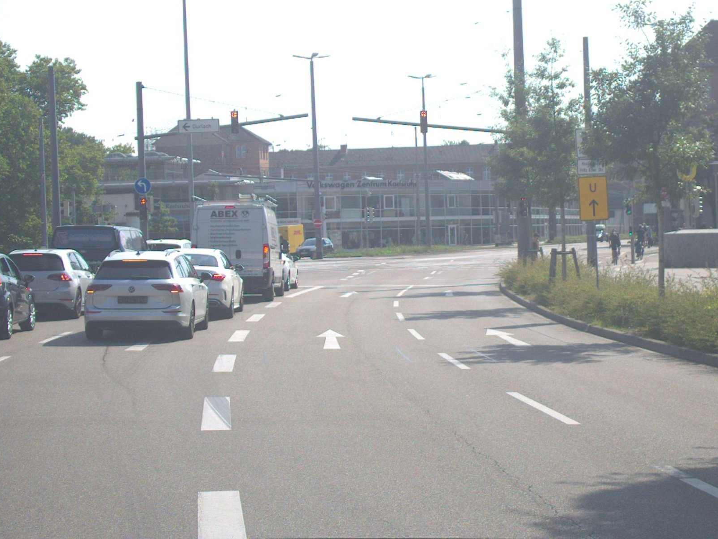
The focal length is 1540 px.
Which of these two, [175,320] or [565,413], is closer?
[565,413]

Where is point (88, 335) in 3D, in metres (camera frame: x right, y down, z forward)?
(-4.53, 1.10, 25.79)

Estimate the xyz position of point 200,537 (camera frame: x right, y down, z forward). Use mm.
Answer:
(-842, 1413, 8171)

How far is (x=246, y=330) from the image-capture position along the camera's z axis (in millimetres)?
26994

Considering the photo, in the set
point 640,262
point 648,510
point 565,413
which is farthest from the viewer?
point 640,262

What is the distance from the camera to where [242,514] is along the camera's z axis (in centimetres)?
875

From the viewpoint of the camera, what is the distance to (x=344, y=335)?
1015 inches

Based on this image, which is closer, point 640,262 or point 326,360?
point 326,360

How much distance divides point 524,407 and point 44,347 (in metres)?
10.7

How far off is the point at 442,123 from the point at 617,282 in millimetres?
25225

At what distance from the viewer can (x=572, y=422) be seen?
1311cm

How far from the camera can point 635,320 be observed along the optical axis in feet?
84.4

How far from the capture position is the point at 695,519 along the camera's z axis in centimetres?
855

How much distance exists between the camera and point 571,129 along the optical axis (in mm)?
36263

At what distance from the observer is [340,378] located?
17741mm

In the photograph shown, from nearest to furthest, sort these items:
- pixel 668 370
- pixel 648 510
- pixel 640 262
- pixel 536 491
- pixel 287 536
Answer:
1. pixel 287 536
2. pixel 648 510
3. pixel 536 491
4. pixel 668 370
5. pixel 640 262

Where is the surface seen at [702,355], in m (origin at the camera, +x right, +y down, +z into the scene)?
(4.45, 1.11, 19.90)

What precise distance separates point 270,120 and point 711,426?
43952mm

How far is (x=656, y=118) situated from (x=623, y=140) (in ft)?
3.73

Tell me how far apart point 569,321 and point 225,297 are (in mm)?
6841

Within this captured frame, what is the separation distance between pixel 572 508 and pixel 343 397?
257 inches

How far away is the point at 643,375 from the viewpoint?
17.9 meters

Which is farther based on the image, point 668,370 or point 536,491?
point 668,370
